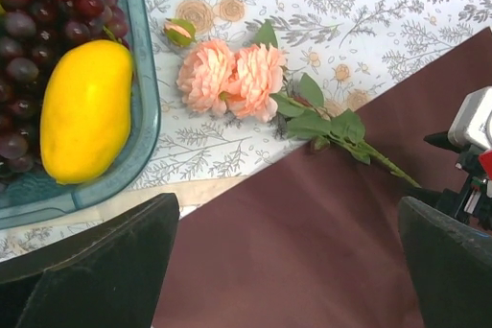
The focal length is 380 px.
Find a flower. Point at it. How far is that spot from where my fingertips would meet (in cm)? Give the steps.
Where the fingertips would meet: at (286, 203), depth ≈ 14.9 cm
Flower: at (208, 65), depth ≈ 34.5 cm
Forward = object depth − fingertip depth = 34.5 − 14.9 = 19.6 cm
Right of the fingertips ≈ -7.3 cm
Down from the fingertips ≈ -10.3 cm
Straight-line distance = √(forward² + right² + down²) = √(19.6² + (-7.3)² + (-10.3)²) = 23.3 cm
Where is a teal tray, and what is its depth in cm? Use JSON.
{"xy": [34, 199], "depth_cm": 30.4}
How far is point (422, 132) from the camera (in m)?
0.463
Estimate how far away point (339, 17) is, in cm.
44.0
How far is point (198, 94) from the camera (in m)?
0.357
